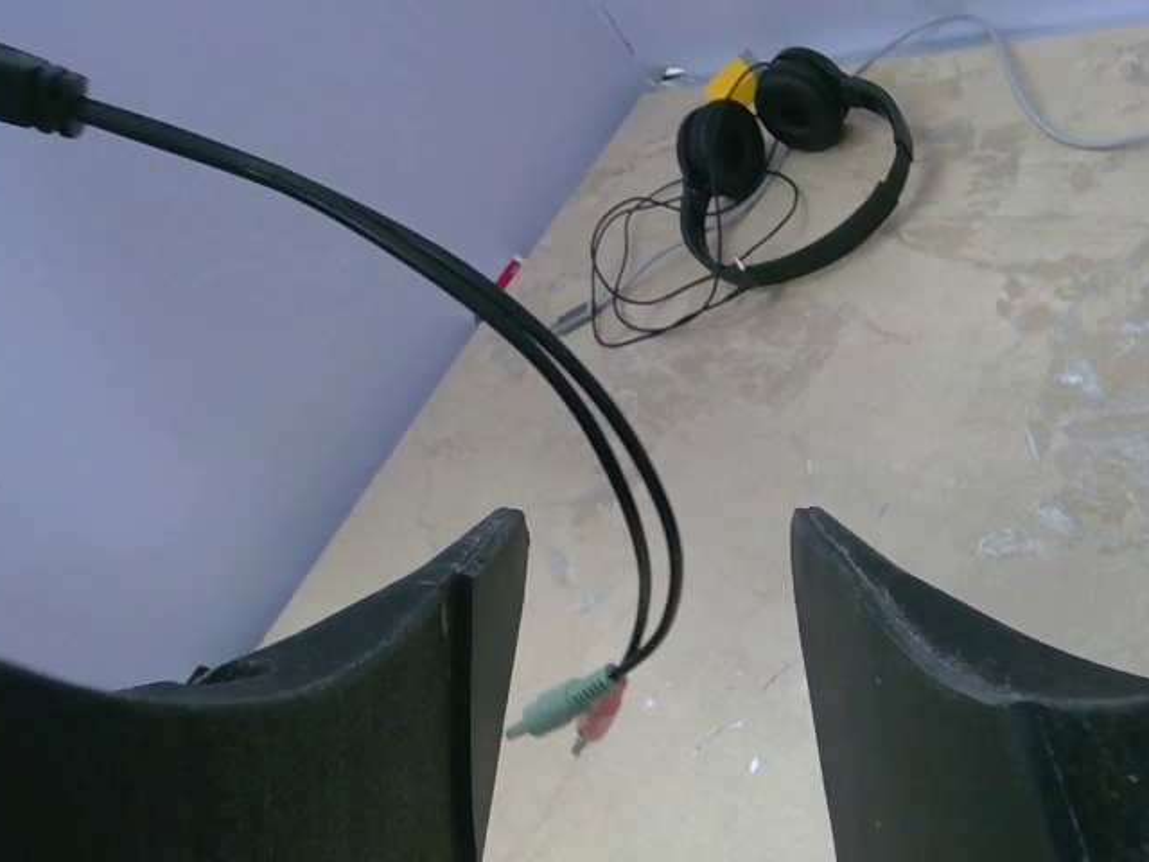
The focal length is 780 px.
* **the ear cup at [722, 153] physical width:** 6.5 centimetres.
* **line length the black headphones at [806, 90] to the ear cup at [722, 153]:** 7.1 centimetres.
